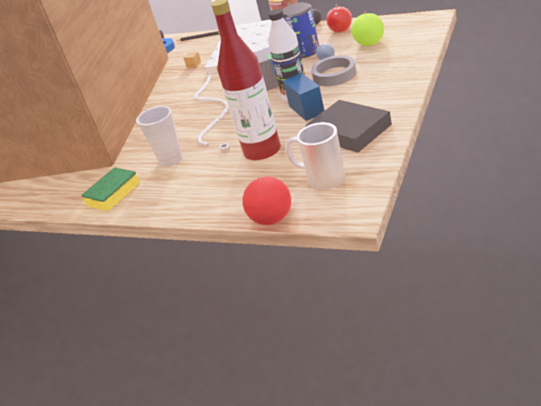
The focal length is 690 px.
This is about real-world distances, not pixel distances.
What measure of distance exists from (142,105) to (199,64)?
0.713 ft

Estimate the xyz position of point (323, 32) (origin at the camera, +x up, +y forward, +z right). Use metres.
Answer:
(0.424, 1.717, 0.131)

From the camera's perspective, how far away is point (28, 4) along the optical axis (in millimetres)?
1224

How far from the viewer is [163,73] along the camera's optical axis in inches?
68.92

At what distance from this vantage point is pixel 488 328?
1.784m

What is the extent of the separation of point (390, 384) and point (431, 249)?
0.507 meters

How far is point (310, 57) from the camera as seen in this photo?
1619mm

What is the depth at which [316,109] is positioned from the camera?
1.380 meters

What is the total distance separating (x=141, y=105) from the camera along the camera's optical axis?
160.7 centimetres

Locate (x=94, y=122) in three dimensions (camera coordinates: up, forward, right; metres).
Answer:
(0.161, 1.369, -0.351)

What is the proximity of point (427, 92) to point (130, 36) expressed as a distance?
0.693 meters

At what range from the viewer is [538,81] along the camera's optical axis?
267.7 centimetres

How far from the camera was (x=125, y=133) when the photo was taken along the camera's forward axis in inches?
59.30

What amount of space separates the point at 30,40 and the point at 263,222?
0.567 metres

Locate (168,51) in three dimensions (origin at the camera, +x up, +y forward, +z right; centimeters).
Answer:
(40.7, 185.4, -27.5)

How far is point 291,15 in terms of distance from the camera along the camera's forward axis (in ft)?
5.126
